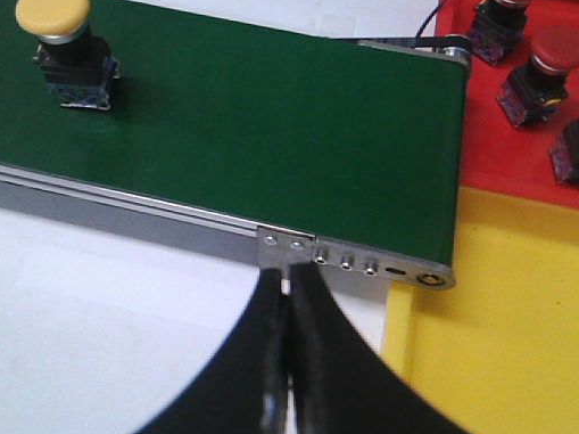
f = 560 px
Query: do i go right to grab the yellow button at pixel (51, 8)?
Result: No
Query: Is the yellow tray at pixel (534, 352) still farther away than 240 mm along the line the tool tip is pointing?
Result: No
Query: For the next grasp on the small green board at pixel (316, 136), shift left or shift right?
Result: Right
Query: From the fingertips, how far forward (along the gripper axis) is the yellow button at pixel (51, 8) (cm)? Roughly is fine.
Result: Roughly 21 cm
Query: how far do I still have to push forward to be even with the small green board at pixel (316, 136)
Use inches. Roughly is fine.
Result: Roughly 9 in
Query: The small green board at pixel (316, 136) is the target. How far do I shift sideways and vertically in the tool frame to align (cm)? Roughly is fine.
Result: 2 cm right, 4 cm down
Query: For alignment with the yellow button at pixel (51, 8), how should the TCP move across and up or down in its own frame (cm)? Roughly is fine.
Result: 13 cm left, 4 cm up
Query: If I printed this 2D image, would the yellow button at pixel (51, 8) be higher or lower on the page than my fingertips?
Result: Higher
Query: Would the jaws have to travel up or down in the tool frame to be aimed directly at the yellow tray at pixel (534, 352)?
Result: Down
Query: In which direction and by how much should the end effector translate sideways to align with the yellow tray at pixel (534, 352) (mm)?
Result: 149 mm right
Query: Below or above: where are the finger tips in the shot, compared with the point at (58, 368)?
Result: Above
